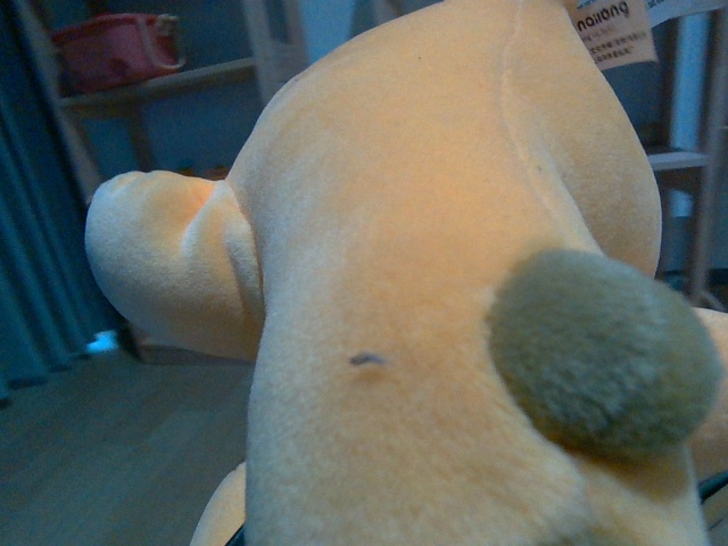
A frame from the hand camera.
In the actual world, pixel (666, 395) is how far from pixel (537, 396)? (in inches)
About 0.7 in.

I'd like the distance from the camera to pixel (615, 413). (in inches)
About 2.7 in.

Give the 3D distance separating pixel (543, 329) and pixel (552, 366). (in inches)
About 0.3 in.

